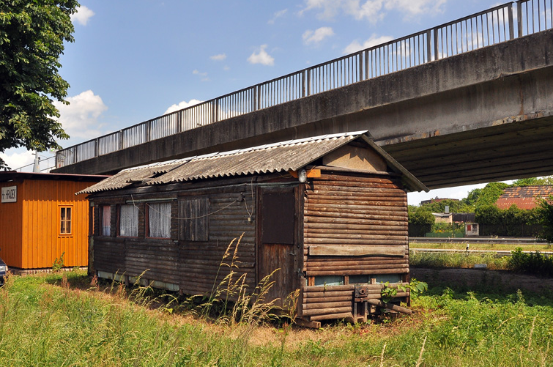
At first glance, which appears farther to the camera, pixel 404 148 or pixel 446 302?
pixel 404 148

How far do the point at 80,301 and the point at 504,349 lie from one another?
602 cm

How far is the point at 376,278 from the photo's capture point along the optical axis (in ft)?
35.4

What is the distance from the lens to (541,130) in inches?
475

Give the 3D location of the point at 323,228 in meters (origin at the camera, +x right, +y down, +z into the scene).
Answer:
(0.95, 0.92, 9.91)

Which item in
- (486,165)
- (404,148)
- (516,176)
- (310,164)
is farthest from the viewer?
(516,176)

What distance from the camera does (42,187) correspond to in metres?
19.0

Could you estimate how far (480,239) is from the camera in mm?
38541

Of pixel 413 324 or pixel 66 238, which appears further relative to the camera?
pixel 66 238

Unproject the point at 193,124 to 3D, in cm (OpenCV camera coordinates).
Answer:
(-343, -244, 2010)

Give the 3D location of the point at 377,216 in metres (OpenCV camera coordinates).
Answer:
(2.26, 0.73, 10.88)

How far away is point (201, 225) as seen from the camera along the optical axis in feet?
38.8

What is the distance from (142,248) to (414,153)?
8796 mm

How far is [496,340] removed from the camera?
23.8 feet

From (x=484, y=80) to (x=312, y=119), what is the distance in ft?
17.0

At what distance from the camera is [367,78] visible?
44.4ft

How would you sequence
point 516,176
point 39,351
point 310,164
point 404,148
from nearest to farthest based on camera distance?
point 39,351, point 310,164, point 404,148, point 516,176

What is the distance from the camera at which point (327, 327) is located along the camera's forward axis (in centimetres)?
964

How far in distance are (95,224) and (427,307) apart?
10982 millimetres

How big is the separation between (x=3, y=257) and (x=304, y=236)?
15719mm

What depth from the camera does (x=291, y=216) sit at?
32.3 ft

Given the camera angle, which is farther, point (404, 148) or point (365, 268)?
point (404, 148)

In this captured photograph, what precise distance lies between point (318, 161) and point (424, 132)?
3.98 meters
